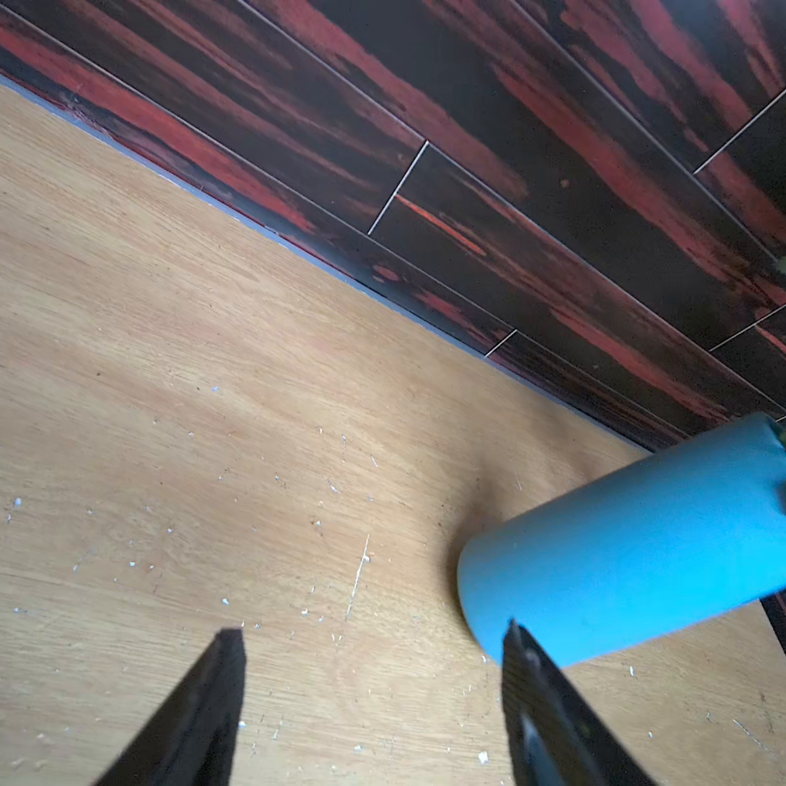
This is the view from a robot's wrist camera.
In the real world, how long is the blue vase in cm? -> 19.1 centimetres
